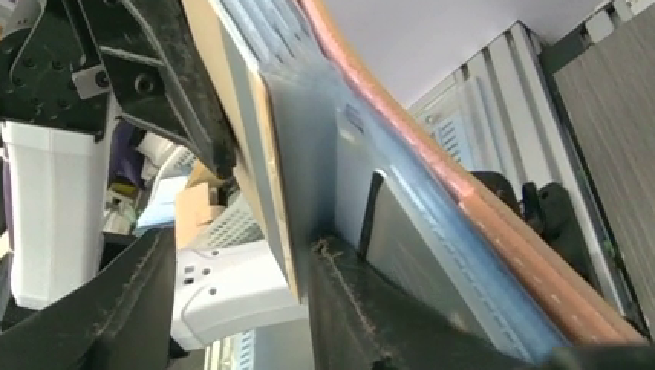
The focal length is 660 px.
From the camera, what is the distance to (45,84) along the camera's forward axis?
0.31 m

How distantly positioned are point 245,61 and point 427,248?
0.04 metres

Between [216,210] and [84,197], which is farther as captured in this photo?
[216,210]

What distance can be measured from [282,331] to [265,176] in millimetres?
714

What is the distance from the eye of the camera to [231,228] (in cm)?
87.4

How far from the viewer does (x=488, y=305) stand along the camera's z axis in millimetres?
85

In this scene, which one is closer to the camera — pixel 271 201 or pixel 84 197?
pixel 271 201

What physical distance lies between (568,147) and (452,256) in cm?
54.0

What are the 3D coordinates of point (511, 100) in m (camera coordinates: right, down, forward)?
(0.177, -0.084, 0.668)

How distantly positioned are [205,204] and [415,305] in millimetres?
872

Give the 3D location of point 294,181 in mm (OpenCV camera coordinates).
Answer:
(-6, -1, 119)

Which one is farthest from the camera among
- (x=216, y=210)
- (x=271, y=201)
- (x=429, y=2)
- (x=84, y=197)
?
(x=216, y=210)

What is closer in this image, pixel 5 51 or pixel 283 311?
pixel 5 51

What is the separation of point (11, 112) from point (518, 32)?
53.3 cm

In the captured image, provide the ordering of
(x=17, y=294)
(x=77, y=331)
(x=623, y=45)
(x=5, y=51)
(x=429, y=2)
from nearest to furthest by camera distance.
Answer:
(x=77, y=331)
(x=5, y=51)
(x=17, y=294)
(x=623, y=45)
(x=429, y=2)

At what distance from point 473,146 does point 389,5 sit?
0.17 meters

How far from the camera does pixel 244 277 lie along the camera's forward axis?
468 millimetres

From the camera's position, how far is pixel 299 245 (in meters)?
0.14

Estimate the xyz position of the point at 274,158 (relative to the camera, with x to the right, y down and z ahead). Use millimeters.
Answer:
(-9, -5, 114)

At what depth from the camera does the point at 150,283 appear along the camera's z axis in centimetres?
11.1

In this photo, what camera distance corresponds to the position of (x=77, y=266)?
409mm

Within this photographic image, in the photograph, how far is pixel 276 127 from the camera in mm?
108

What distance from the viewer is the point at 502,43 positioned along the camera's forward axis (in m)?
0.71
